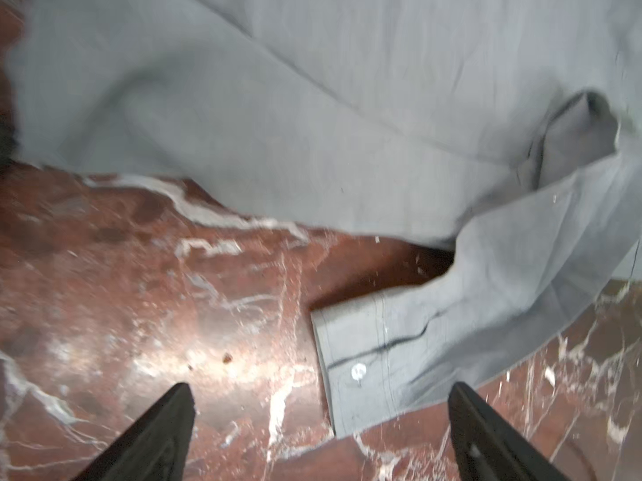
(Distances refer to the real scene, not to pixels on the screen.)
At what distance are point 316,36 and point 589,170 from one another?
220 millimetres

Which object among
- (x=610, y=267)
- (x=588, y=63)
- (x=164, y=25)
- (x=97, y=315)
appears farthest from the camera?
(x=588, y=63)

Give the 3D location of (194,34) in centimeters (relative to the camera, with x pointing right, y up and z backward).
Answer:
(-5.5, 8.4, -12.7)

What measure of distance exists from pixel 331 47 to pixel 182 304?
0.586ft

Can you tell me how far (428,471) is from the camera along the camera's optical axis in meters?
0.276

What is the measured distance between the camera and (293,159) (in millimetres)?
188

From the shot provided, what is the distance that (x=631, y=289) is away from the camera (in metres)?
0.394

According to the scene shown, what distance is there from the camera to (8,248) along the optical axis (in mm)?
144

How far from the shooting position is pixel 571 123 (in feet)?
0.930

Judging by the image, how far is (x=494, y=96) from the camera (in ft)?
0.835

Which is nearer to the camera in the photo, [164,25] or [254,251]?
[164,25]

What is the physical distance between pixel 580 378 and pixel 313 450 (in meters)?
0.348

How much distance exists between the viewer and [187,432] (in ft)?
0.306

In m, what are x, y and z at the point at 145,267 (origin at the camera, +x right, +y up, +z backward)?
(-0.098, -0.014, -0.168)

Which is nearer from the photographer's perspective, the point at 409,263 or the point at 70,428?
the point at 70,428

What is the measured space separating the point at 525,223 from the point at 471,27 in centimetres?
15.4

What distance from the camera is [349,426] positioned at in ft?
0.758

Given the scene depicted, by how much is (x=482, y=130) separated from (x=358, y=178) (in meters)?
0.130

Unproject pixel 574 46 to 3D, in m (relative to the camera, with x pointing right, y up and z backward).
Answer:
(0.252, 0.181, -0.291)

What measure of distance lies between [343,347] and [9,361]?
0.601ft

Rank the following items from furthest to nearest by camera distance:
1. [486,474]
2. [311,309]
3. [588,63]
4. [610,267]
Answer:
[588,63] > [610,267] > [311,309] > [486,474]

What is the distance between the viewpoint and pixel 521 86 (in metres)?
0.267
